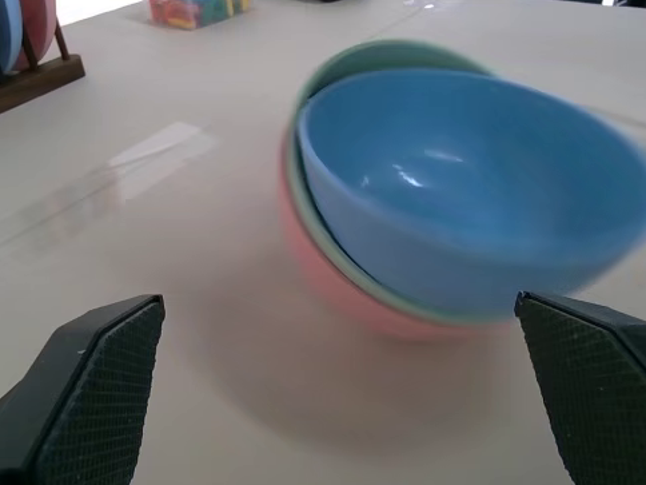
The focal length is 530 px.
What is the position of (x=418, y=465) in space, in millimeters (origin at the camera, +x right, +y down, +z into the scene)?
(35, 83, 193)

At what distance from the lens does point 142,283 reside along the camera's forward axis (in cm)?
28.7

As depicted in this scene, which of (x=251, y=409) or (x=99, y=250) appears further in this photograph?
(x=99, y=250)

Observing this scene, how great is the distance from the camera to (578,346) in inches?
3.27

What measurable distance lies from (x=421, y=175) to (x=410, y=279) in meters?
0.106

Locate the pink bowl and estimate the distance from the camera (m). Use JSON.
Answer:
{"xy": [329, 277], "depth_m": 0.205}

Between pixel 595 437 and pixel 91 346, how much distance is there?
7.4cm

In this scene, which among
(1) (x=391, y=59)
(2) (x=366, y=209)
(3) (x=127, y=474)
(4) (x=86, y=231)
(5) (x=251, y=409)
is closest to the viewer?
(3) (x=127, y=474)

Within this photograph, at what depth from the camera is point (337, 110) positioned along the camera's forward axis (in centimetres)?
24.3

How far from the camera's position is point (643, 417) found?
6.8cm

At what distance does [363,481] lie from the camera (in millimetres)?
191

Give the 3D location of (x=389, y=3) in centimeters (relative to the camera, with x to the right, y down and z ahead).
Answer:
(8.9, -32.8, 73.6)

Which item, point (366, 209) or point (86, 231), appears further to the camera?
point (86, 231)

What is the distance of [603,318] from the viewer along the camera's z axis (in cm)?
7.9

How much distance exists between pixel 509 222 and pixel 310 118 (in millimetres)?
109

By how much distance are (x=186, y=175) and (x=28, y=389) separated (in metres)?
0.330

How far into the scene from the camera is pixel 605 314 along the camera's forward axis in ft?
0.269

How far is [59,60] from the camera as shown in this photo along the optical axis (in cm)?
54.0

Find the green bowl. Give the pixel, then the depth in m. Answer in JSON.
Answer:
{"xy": [391, 60], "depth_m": 0.267}
